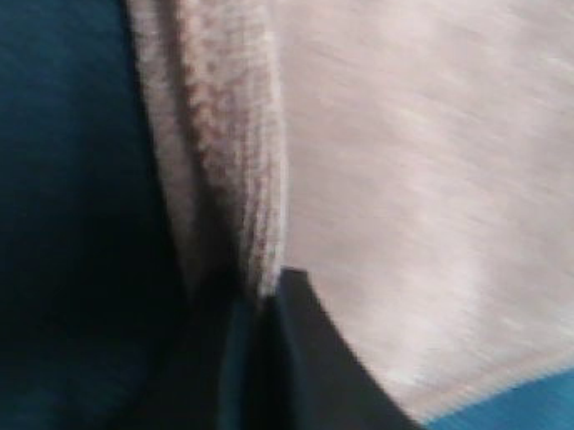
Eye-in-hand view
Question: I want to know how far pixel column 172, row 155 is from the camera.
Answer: 11.8 centimeters

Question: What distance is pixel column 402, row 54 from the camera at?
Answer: 15.0 centimeters

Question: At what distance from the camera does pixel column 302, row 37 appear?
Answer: 13.1 centimeters

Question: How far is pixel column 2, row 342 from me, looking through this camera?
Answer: 10.8 centimeters

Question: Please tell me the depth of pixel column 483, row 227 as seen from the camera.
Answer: 18.3 centimeters

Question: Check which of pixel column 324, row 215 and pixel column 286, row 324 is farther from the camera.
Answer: Pixel column 324, row 215

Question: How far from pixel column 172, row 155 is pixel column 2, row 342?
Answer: 3.4 centimeters

